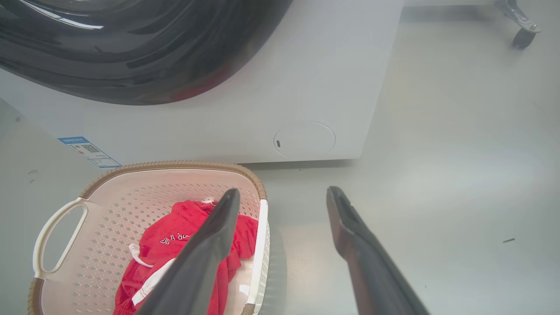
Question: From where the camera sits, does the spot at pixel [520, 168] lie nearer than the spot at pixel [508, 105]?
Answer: yep

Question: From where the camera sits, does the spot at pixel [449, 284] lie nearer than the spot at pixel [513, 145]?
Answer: yep

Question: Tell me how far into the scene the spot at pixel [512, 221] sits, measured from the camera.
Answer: 30.5 centimeters

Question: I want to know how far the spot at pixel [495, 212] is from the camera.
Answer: 32.0 centimeters

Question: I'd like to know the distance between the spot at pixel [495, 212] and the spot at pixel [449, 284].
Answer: 13.7 centimeters

